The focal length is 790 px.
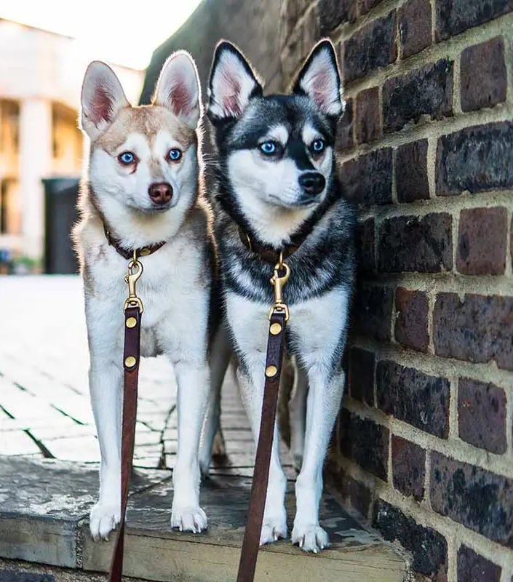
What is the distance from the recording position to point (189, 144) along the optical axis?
2490 millimetres

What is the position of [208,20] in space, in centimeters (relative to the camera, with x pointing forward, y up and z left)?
(547, 187, 33)

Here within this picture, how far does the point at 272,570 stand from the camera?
2.17 metres

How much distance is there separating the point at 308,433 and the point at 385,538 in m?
0.37

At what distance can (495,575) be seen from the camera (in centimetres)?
174

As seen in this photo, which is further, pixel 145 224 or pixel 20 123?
pixel 20 123

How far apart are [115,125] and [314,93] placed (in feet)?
2.07

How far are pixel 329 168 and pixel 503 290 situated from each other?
797 mm

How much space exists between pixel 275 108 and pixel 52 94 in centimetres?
2953

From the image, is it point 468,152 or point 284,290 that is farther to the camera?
point 284,290

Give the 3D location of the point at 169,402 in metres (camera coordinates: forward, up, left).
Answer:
(4.35, -0.61, 0.48)

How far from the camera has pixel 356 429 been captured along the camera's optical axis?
2.52 meters

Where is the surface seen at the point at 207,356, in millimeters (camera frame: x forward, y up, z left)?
(2473, -206, 152)

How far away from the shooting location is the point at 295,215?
2.31m

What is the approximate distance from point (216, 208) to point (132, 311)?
0.48 meters

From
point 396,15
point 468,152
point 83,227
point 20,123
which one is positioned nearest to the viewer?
point 468,152

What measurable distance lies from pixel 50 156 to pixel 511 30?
30401 millimetres

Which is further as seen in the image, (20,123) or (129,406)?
(20,123)

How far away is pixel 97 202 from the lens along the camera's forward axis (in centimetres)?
247

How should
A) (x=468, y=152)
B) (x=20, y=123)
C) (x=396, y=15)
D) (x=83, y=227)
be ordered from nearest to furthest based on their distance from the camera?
(x=468, y=152) < (x=396, y=15) < (x=83, y=227) < (x=20, y=123)

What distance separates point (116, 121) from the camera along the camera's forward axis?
2510 millimetres

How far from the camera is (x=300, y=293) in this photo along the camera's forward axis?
2.25 metres

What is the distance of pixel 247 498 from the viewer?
263 cm
